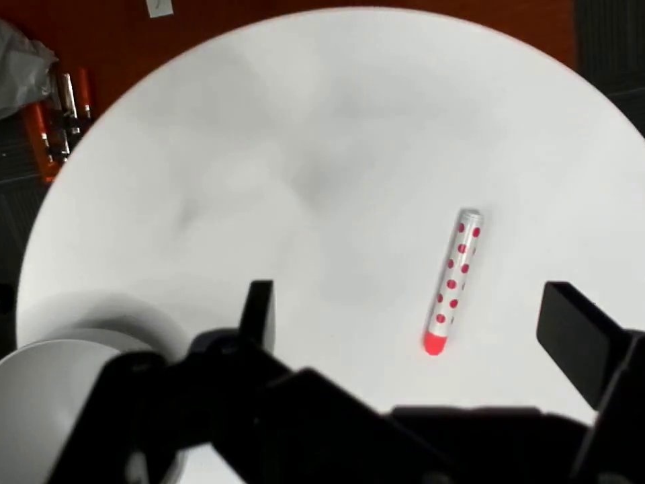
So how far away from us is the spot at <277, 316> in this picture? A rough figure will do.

roughly 42 cm

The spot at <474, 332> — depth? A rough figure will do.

roughly 42 cm

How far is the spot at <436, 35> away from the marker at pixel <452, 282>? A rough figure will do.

roughly 19 cm

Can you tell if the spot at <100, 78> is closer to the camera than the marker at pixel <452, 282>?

nope

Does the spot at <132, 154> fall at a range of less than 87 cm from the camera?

yep

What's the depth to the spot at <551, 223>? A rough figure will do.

roughly 40 cm

